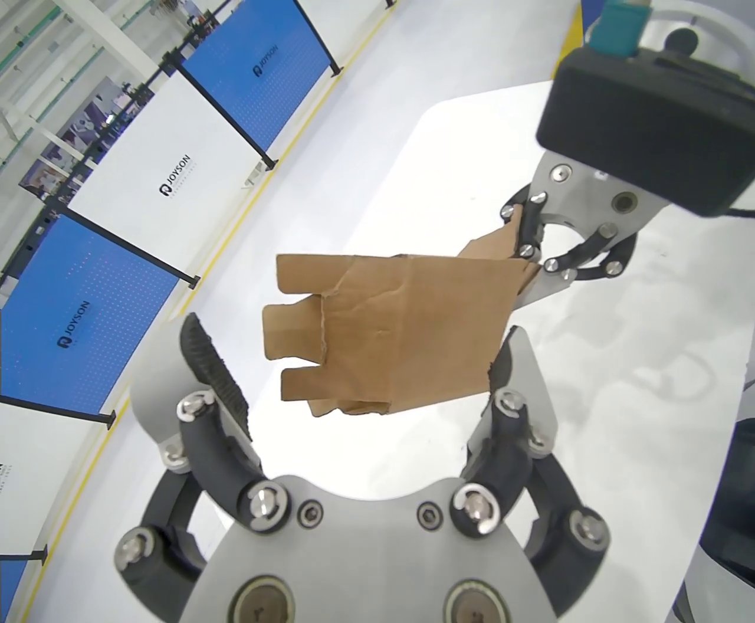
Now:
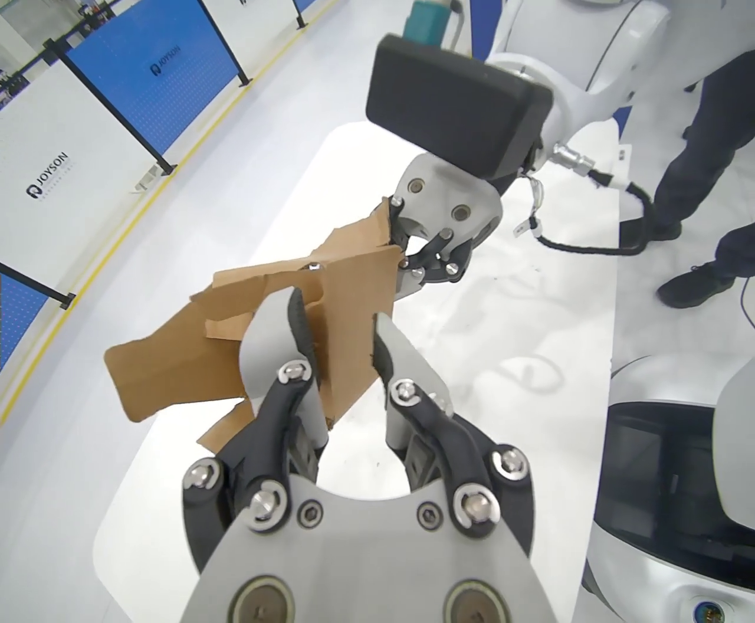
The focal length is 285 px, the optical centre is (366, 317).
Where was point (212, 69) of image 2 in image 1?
[307, 64]
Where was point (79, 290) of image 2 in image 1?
[203, 273]
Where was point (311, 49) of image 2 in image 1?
[400, 28]
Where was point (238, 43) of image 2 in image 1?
[329, 33]
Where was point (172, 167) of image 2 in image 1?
[274, 162]
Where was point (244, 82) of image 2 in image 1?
[336, 72]
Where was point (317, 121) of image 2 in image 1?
[406, 101]
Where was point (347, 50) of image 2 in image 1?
[438, 21]
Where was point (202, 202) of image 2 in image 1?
[299, 193]
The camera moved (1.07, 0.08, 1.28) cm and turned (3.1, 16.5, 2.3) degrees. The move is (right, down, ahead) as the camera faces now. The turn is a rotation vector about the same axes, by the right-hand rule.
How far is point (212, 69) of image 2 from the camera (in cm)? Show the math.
Match in image 1: (307, 64)
Lens distortion: too large to triangulate
Depth by eye ≈ 256.9 cm
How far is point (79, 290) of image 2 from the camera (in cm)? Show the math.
Match in image 1: (203, 273)
Lens distortion: too large to triangulate
Depth by eye ≈ 201.8 cm
